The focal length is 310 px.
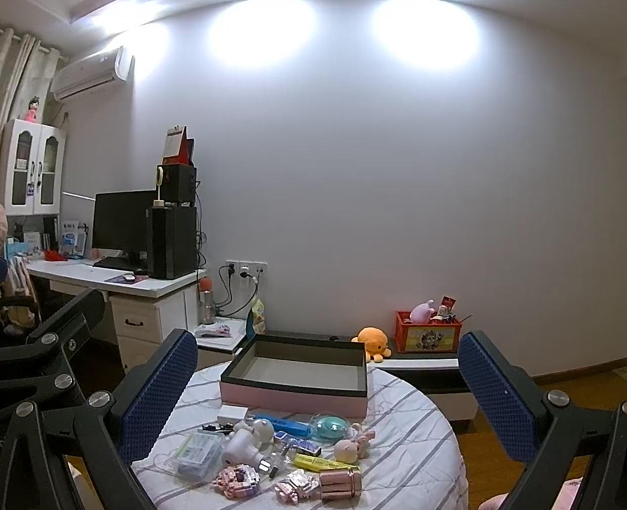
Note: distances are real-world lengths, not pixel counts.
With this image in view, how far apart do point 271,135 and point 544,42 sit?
2026 millimetres

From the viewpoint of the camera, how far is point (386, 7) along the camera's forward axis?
145.4 centimetres

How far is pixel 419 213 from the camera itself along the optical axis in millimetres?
1583

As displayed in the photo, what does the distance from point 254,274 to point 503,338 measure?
1531mm

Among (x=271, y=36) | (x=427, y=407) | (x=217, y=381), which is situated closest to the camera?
(x=427, y=407)

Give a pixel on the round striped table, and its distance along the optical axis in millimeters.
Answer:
(407, 495), 305 millimeters

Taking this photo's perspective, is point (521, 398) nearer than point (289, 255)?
Yes

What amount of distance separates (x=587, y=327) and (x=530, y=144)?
52.71 inches

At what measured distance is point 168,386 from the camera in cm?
9.0

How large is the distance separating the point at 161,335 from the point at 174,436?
37.91 inches

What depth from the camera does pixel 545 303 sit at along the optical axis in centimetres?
153.9

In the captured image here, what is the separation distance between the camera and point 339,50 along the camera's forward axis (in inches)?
60.12

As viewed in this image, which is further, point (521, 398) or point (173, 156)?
point (173, 156)

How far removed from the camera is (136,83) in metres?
1.695

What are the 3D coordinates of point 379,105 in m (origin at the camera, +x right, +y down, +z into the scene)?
(0.354, -0.814, 1.542)

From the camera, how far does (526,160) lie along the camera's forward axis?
57.93 inches

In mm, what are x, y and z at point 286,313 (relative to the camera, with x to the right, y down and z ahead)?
(-149, 327, 1722)

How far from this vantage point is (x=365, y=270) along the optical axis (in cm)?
164.6

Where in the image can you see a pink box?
(294, 378)
